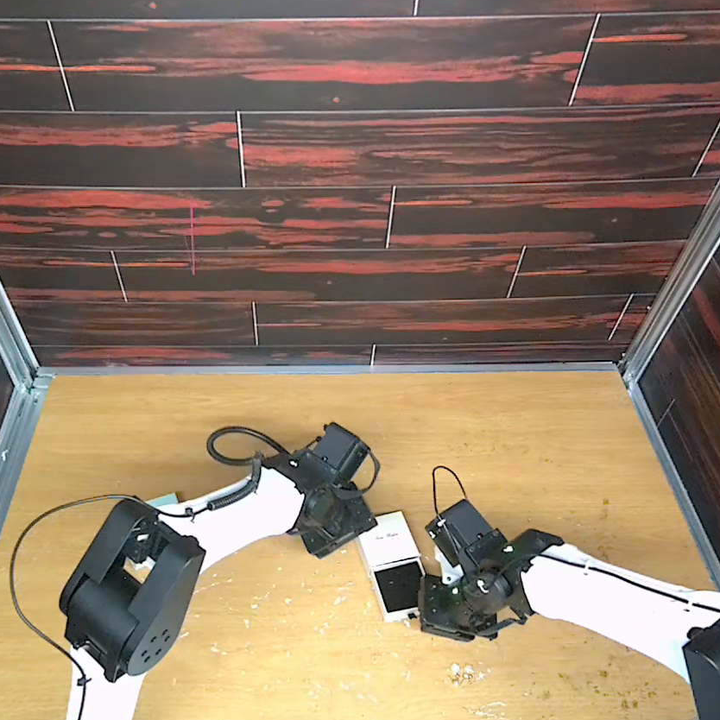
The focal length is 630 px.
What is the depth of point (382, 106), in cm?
85.5
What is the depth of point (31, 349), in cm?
121.7
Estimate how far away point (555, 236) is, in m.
1.022
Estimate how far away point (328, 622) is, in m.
0.913
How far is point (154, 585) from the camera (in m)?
0.518
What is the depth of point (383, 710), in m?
0.840
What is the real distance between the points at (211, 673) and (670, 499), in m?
0.780
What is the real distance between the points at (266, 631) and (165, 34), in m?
0.798
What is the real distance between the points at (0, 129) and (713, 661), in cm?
102.2
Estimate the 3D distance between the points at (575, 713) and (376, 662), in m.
0.265
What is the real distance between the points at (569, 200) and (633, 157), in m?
0.098
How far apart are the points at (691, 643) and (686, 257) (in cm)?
80.3
